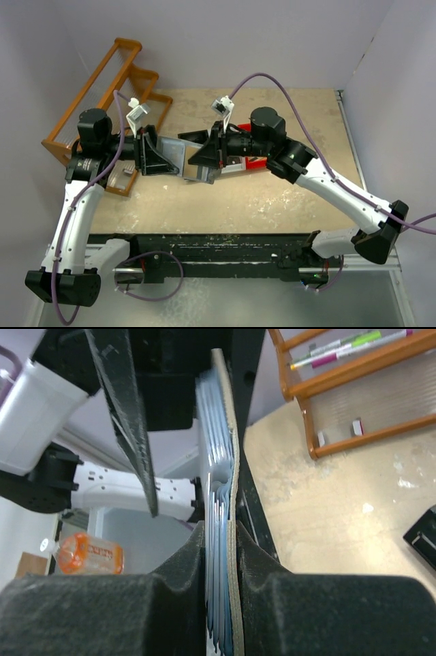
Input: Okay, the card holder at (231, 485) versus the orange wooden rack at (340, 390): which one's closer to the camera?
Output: The card holder
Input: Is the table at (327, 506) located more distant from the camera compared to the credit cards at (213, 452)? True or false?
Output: True
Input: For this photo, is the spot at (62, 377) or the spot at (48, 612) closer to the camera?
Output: The spot at (48, 612)
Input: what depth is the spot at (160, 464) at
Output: 81.4 cm
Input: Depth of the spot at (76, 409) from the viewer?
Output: 28.7 cm
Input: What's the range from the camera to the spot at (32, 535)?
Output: 254.3 cm
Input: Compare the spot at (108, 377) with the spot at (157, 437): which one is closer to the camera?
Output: The spot at (108, 377)
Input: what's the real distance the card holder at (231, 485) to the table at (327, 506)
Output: 43.8 cm
